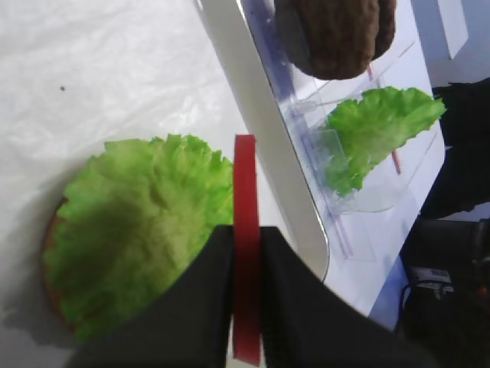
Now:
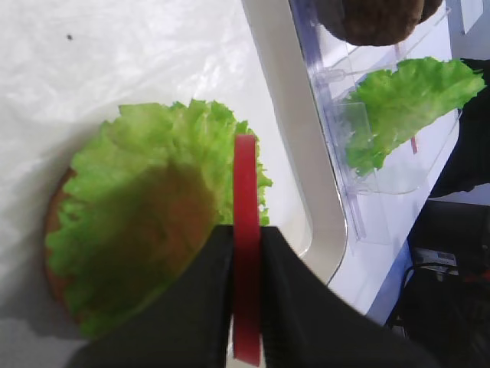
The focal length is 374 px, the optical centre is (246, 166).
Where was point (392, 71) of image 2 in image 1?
[358, 101]
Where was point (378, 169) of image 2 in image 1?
[358, 189]
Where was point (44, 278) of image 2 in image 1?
[42, 294]
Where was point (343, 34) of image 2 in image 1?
[310, 71]
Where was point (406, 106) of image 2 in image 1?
[375, 131]
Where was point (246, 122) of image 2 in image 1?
[220, 151]
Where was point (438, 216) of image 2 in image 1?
[428, 234]
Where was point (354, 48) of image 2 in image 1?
[325, 82]
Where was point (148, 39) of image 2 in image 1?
[131, 85]
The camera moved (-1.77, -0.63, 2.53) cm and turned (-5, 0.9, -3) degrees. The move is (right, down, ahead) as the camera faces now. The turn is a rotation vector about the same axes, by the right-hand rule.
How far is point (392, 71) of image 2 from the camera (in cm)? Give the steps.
Same point in image 1: (358, 101)
Lens distortion: small
With the camera's turn undone = (358, 101) rotated by (5, -0.9, 3) degrees = (358, 73)
Disparity in x = 358 - 392 = -34 px
Pixels from centre = 358 - 246 = 112 px
Depth = (focal length · move right - pixels from centre · move ahead) / disparity = (374 · (-1.77) - 112 · 2.53) / (-34) = (-661.98 - 283.36) / (-34) = -945.34 / (-34) = 27.8 cm
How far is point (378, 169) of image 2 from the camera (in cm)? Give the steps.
Same point in image 1: (358, 189)
Lens distortion: small
With the camera's turn undone = (358, 189) rotated by (5, -0.9, 3) degrees = (351, 162)
Disparity in x = 351 - 378 = -27 px
Pixels from centre = 351 - 246 = 105 px
Depth = (focal length · move right - pixels from centre · move ahead) / disparity = (374 · (-1.77) - 105 · 2.53) / (-27) = (-661.98 - 265.65) / (-27) = -927.63 / (-27) = 34.4 cm
